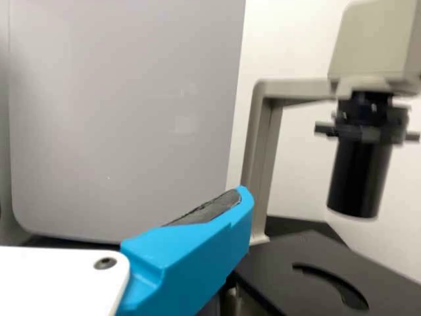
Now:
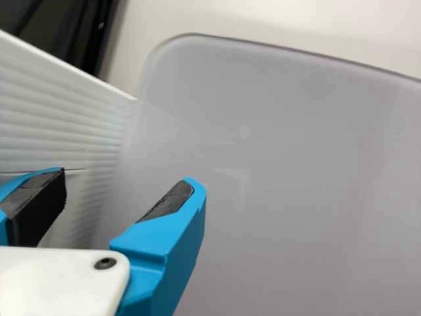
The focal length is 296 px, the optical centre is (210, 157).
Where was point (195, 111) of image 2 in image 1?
out of view
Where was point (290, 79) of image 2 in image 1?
out of view
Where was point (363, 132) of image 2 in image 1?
out of view
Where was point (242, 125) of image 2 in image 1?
out of view
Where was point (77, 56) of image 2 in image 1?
out of view
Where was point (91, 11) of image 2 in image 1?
out of view
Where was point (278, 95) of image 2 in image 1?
out of view
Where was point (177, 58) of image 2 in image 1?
out of view
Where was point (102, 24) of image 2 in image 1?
out of view
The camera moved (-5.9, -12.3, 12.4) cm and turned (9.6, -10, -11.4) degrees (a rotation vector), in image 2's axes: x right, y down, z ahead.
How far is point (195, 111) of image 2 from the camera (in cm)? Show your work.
Match in image 1: out of view, so can't triangulate
Depth: about 25.2 cm
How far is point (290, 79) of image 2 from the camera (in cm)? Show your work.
Match in image 1: out of view, so can't triangulate
Depth: about 23.7 cm
